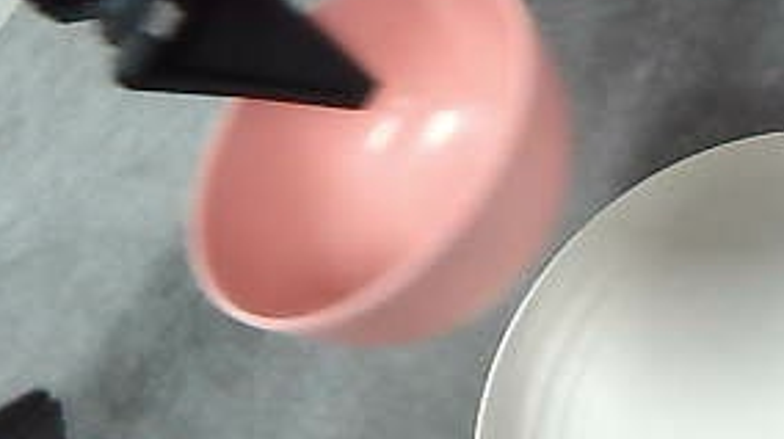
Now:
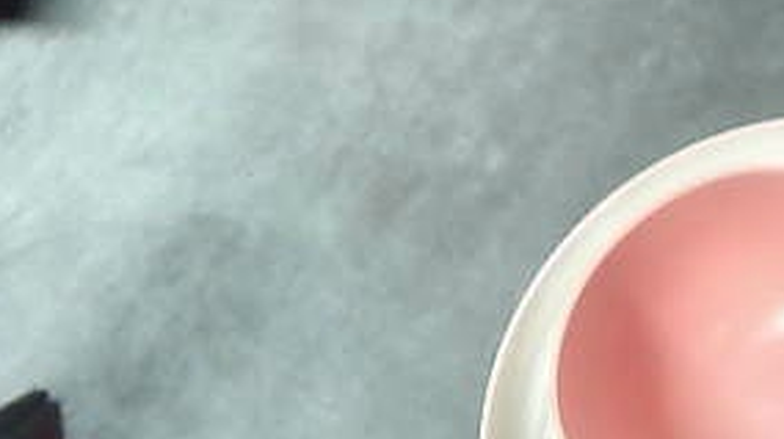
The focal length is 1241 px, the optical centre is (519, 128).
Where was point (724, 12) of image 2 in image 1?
[719, 25]
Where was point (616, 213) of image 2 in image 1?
[611, 227]
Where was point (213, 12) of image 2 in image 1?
hidden
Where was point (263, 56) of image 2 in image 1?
hidden
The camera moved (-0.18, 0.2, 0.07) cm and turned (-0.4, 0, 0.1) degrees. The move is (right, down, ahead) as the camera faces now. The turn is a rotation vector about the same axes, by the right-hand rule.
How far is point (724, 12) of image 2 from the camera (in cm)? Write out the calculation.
In image 1: (719, 25)
Lens distortion: small
Without the rotation = (719, 25) rotated by (0.4, 0, -0.1) degrees = (719, 16)
Shift in x = 719 − 724 = -5 px, too small to triangulate
Depth by eye ≈ 52.1 cm
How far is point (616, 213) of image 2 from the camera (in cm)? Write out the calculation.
In image 1: (611, 227)
Lens distortion: small
Without the rotation = (611, 227) rotated by (0.4, 0, -0.1) degrees = (611, 218)
Shift in x = 611 − 616 = -5 px, too small to triangulate
Depth by eye ≈ 46.0 cm
